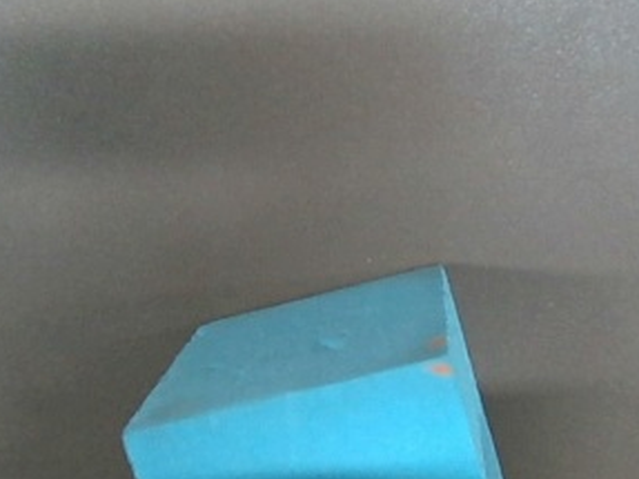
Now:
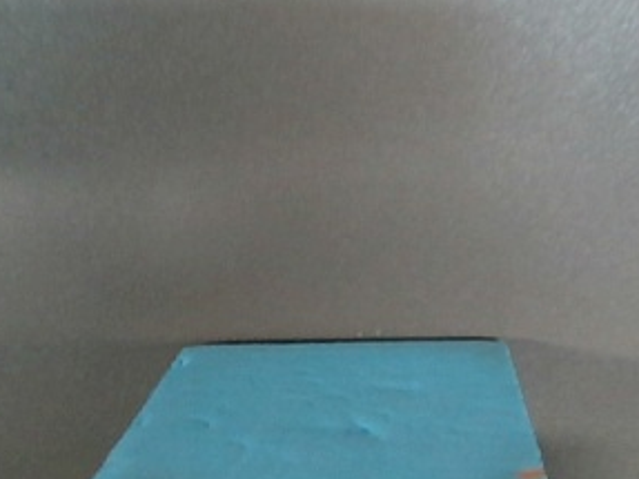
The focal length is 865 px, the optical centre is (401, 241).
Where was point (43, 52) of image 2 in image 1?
[93, 59]
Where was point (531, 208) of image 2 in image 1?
[495, 142]
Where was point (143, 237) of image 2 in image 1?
[187, 199]
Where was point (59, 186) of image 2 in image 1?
[116, 165]
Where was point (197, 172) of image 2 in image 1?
[224, 142]
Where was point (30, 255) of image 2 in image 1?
[98, 223]
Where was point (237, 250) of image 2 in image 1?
[263, 202]
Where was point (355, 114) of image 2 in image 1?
[345, 82]
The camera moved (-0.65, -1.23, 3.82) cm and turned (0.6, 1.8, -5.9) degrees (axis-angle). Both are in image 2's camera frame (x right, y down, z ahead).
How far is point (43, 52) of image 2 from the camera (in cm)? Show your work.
In image 1: (93, 59)
Lens distortion: small
Without the rotation = (93, 59) rotated by (-0.6, -1.8, 5.9) degrees = (83, 34)
Parallax in x = 83 - 43 = 40 px
Pixels from centre = 83 - 401 = -318 px
Depth = (focal length * move right - pixels from centre * move ahead) / parallax = (865 * (-0.65) - (-318) * 3.82) / 40 = (-562.25 - (-1214.76)) / 40 = 652.51 / 40 = 16.3 cm
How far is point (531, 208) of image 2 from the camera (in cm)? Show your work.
In image 1: (495, 142)
Lens distortion: small
Without the rotation = (495, 142) rotated by (-0.6, -1.8, 5.9) degrees = (477, 160)
Parallax in x = 477 - 531 = -54 px
Pixels from centre = 477 - 401 = 76 px
Depth = (focal length * move right - pixels from centre * move ahead) / parallax = (865 * (-0.65) - 76 * 3.82) / (-54) = (-562.25 - 290.32) / (-54) = -852.57 / (-54) = 15.8 cm
